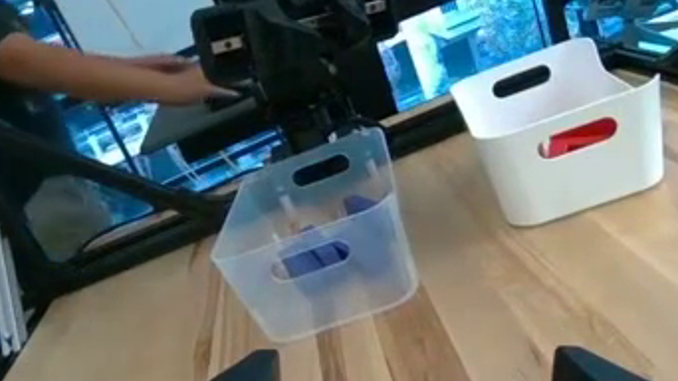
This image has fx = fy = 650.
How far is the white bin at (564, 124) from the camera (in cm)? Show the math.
Physical size ≈ 13.0 cm
Edges: (481, 161), (658, 96)
Size in pixels = √((658 - 481)² + (161 - 96)²) = 189 px
Distance = focal length · physical size / size in pixels = 650 · 13.0 / 189 = 44.7 cm
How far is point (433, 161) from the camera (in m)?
0.706
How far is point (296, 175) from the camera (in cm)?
62.9
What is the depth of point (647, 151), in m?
0.471
